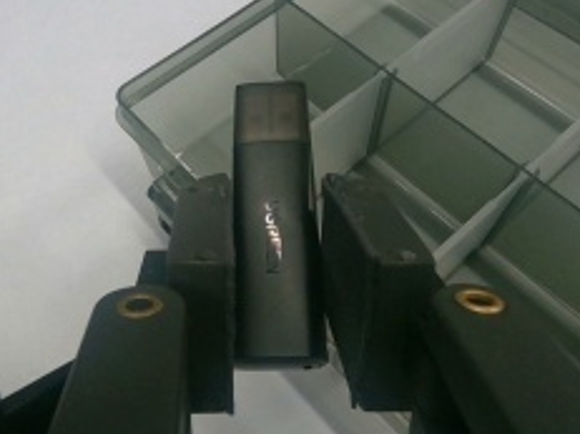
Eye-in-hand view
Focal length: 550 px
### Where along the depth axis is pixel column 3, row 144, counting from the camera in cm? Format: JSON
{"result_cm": 19.9}

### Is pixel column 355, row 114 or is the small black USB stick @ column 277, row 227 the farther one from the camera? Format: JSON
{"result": "pixel column 355, row 114"}

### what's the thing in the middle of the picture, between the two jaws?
it's a small dark usb stick with a see-through cap on one end.

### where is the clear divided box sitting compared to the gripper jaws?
the clear divided box is beyond the gripper jaws, toward the top and right of the picture.

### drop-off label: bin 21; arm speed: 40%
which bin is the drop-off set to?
bin 21

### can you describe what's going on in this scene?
a black gripper has its two jaws on either side of a small dark usb stick. behind it there's a clear plastic box split into compartments, sitting on a plain pale surface.

